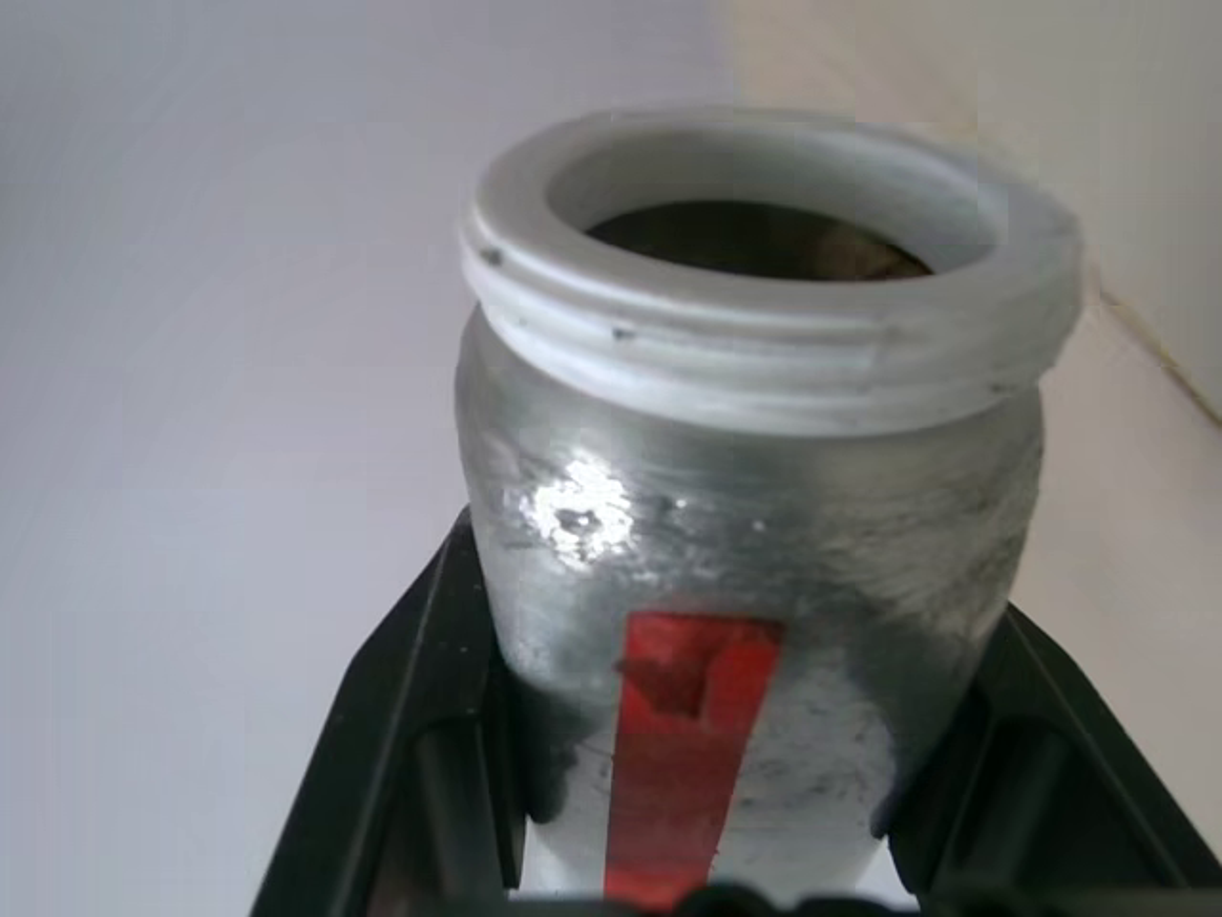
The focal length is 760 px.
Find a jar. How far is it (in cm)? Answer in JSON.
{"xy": [728, 597], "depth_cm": 5.4}
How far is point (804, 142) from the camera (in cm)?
6.1
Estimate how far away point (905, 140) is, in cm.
6.0
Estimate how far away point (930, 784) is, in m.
0.067
